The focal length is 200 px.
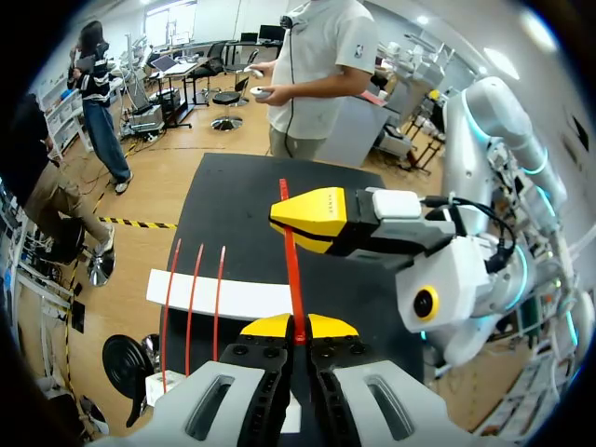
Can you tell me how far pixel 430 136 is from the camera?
321.1 centimetres

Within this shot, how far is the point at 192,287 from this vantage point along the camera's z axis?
29.5cm

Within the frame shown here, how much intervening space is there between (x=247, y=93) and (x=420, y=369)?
357.5cm

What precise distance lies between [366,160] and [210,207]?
2.054 meters

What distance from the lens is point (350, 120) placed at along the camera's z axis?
4.877 feet

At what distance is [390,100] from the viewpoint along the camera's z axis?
55.89 inches

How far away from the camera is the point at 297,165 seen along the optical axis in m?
0.668

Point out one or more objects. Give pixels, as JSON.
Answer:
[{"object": "red tape", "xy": [291, 270]}]

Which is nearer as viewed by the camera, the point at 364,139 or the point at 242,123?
the point at 364,139

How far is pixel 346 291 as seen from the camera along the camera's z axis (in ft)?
1.557

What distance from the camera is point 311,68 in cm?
47.5

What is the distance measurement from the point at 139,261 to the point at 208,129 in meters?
1.601

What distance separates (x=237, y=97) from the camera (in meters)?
1.631

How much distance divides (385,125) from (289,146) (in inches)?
74.36

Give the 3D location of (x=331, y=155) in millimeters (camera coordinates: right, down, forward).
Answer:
(296, -749, 1881)

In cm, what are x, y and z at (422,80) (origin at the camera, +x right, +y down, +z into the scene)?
(126.2, -158.0, 133.3)

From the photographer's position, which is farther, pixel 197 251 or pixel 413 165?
pixel 413 165

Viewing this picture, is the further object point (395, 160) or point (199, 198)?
point (395, 160)
